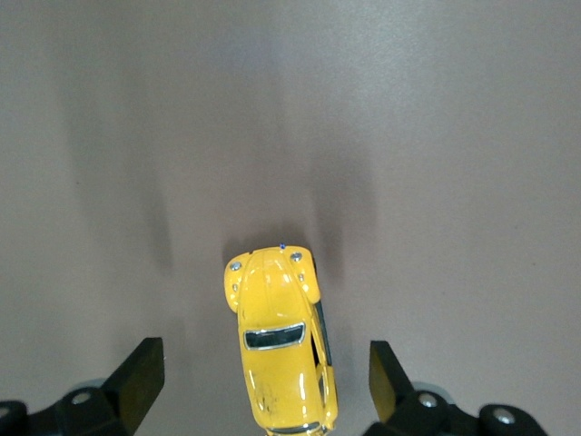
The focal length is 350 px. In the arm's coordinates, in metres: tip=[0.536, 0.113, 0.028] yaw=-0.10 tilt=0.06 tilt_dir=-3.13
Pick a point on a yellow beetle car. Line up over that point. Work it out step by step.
Yellow beetle car: pixel (275, 327)
Spot straight below the gripper: (269, 347)
Offset right in the picture: about 0.003 m
Offset up in the picture: about 0.008 m
Picture right, in the arm's axes = (cos(yaw), sin(yaw)) = (cos(-0.10), sin(-0.10)) = (0.995, -0.100)
Picture up, in the arm's axes = (-sin(yaw), cos(yaw)) = (0.100, 0.995)
Move = offset right * picture right + offset up * picture up = 0.003 * (0.995, -0.100) + 0.008 * (0.100, 0.995) = (0.004, 0.008) m
Goal = tip + move = (0.536, 0.113) + (0.004, 0.008) = (0.540, 0.121) m
Distance to move = sqrt(0.004^2 + 0.008^2) = 0.009 m
Lined up before moving (within 0.02 m)? 0.009 < 0.02, so yes
